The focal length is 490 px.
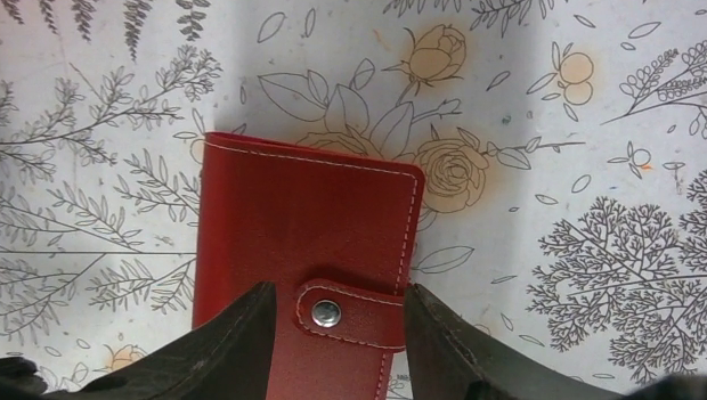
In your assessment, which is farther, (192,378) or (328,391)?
(328,391)

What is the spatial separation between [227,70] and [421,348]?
0.378 feet

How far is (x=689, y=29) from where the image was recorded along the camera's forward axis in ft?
0.512

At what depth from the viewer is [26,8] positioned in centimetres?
17.4

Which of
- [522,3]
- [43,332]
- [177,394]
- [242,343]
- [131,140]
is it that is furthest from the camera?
[43,332]

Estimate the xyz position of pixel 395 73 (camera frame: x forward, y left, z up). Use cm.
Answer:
(16.7, -1.4, 4.2)

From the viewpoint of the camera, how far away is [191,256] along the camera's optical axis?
18.8 cm

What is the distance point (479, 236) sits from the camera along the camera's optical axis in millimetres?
176

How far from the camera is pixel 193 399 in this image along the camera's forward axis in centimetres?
6.8

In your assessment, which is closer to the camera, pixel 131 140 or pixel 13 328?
pixel 131 140

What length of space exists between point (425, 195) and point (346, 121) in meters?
0.038

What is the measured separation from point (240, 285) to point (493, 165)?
0.314 ft

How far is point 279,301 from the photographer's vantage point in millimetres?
165

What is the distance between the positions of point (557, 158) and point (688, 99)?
43 millimetres

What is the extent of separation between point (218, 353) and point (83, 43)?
5.51 inches

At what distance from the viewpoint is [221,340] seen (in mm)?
95

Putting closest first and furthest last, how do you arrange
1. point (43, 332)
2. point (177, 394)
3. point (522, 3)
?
1. point (177, 394)
2. point (522, 3)
3. point (43, 332)

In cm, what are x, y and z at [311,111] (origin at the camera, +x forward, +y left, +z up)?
(17.2, 1.4, 3.0)

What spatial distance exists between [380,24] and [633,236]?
112 millimetres

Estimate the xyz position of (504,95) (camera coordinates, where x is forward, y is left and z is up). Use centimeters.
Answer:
(16.5, -4.9, 3.4)

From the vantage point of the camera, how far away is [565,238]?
0.173 m

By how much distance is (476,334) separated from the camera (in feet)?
0.330

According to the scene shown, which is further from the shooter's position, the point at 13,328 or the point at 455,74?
the point at 13,328
